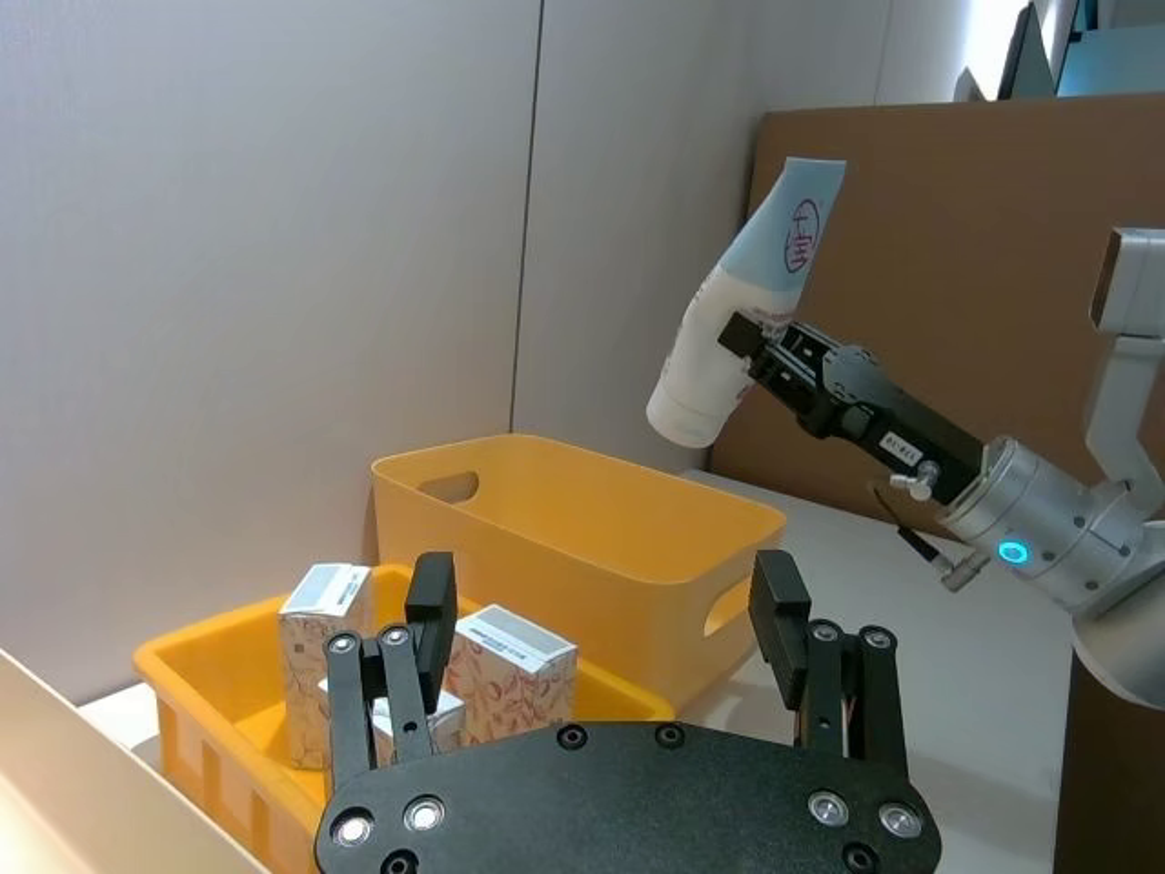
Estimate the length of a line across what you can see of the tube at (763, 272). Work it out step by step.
True size ≈ 18.0 cm
Opposite edges: (664, 436), (833, 160)
Size in pixels = √((833 − 664)² + (436 − 160)²) = 324 px
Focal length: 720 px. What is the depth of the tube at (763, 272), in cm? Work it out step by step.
Depth = focal length × true size / size in pixels = 720 × 18.0 / 324 = 40.0 cm
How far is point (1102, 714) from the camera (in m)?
0.780
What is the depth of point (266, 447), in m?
0.505
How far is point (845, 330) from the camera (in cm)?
92.0
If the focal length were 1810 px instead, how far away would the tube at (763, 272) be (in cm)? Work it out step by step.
Depth = focal length × true size / size in pixels = 1810 × 18.0 / 324 = 100.6 cm
